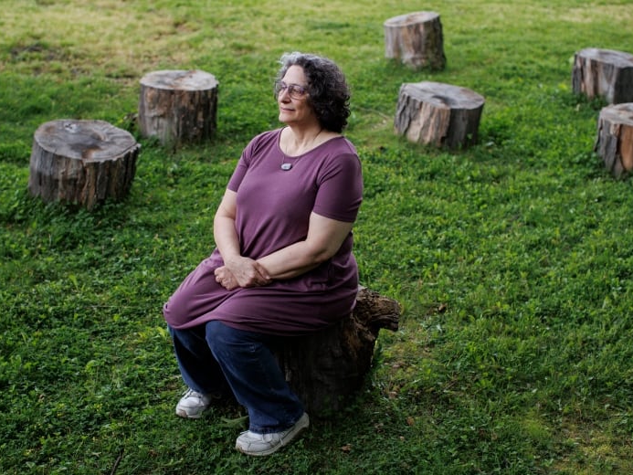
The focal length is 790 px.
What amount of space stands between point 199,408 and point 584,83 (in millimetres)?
7155

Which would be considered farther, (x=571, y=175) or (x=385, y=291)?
(x=571, y=175)

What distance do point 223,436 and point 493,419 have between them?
153cm

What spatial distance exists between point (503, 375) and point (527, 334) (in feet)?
1.65

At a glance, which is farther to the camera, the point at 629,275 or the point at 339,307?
the point at 629,275

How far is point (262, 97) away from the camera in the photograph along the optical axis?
30.9 feet

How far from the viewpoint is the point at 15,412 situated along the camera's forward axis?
4.38 meters

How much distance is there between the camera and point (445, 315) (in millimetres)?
5519

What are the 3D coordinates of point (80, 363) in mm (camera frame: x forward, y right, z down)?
(4868, -1461, 778)

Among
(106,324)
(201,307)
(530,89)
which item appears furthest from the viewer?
(530,89)

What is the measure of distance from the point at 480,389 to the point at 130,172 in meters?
3.60

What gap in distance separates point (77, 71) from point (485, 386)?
7.27 metres

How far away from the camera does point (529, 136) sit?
28.0 ft

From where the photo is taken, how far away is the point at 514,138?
845 cm

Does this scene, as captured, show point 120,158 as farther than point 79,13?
No

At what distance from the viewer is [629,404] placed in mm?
4701

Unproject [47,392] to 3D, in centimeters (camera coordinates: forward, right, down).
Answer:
(460, -158, 91)

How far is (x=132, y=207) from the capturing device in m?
6.79

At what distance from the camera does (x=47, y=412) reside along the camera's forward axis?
439 centimetres

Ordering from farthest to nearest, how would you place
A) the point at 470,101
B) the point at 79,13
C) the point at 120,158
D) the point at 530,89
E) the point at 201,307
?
the point at 79,13
the point at 530,89
the point at 470,101
the point at 120,158
the point at 201,307

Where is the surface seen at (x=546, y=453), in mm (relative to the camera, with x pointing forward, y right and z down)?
(4297, 1247, 1171)

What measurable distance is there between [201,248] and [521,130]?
417cm

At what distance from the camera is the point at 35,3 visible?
1257 cm
